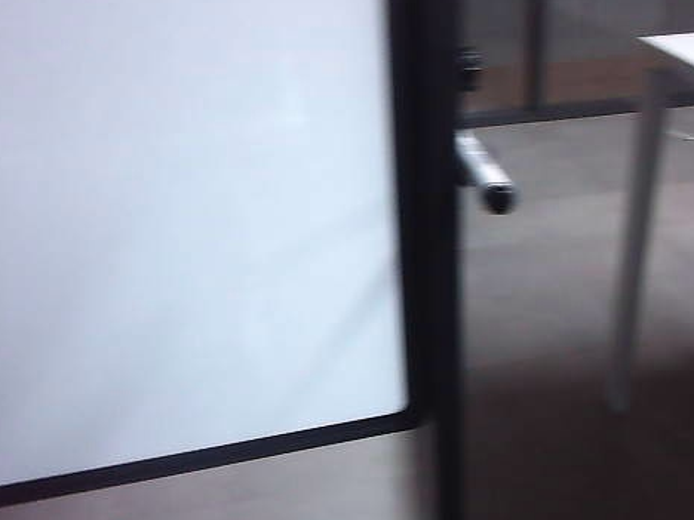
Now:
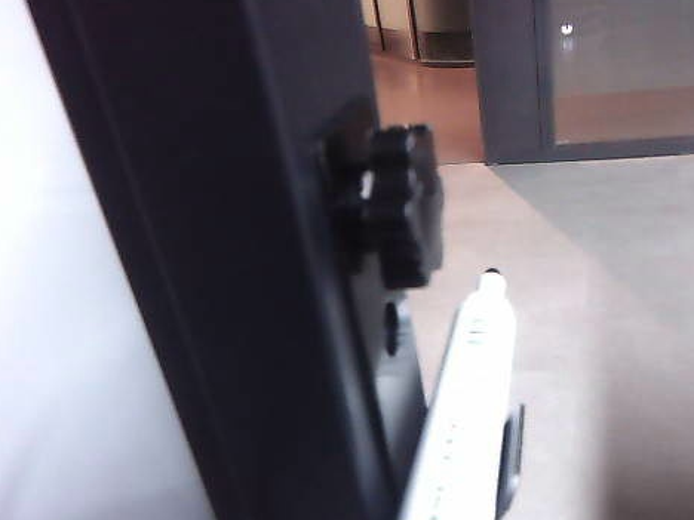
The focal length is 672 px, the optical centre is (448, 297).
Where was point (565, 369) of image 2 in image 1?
hidden
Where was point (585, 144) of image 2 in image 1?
hidden
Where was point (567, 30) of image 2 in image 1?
hidden
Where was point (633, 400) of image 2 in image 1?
hidden
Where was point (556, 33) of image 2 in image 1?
hidden
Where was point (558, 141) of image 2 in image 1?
hidden
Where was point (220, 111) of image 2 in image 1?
[444, 44]
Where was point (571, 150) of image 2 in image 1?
hidden
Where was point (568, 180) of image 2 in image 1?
hidden
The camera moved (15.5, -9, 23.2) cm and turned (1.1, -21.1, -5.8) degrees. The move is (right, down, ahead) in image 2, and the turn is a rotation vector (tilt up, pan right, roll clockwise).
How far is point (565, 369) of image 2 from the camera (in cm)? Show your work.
Same point in image 1: hidden, so can't triangulate
Depth: about 150.6 cm
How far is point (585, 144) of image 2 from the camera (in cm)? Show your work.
Same point in image 1: hidden, so can't triangulate
Depth: about 268.4 cm
